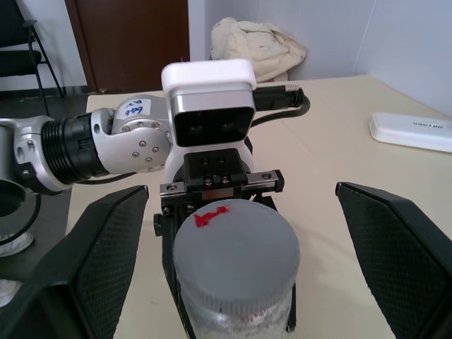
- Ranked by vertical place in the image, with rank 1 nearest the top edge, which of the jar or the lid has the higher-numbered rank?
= the jar
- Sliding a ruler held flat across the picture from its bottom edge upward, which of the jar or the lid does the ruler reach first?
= the jar
